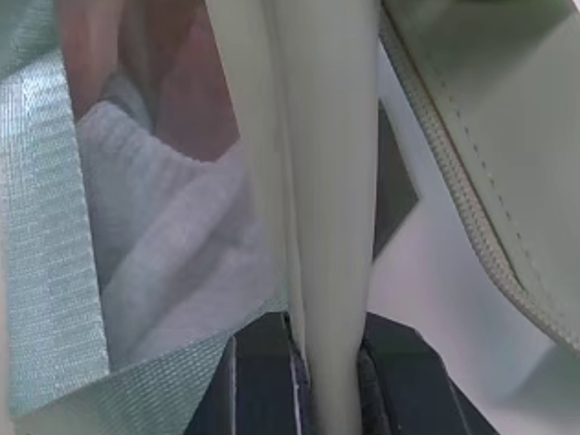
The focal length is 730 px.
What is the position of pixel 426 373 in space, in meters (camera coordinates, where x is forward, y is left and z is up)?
(0.073, -0.014, -0.016)

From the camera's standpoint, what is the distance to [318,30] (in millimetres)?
96

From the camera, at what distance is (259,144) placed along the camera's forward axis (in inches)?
3.79

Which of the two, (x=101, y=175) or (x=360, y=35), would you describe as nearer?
(x=360, y=35)

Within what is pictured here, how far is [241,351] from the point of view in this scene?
0.246ft

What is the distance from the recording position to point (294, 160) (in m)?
0.088

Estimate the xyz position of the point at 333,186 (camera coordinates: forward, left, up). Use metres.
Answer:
(0.086, -0.005, 0.003)

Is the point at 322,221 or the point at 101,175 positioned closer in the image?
the point at 322,221

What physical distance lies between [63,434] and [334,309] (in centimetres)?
5.9

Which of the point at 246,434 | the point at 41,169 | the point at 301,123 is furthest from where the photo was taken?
the point at 41,169

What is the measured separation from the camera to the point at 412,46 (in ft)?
0.410

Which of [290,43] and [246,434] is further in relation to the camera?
[290,43]

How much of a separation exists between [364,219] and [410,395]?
0.024m

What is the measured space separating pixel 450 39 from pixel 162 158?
0.062 meters

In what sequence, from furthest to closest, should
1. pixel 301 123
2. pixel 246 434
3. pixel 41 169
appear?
1. pixel 41 169
2. pixel 301 123
3. pixel 246 434

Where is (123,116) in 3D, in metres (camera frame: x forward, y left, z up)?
(0.160, 0.036, 0.022)

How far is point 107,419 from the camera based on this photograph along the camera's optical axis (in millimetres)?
107

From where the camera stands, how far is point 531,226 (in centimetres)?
11.4

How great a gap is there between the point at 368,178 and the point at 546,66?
5.4 cm

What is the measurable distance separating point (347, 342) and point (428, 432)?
0.049 feet

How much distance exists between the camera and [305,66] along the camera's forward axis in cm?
9.4

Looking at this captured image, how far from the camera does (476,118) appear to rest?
0.122 meters

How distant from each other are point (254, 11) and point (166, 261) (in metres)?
0.057
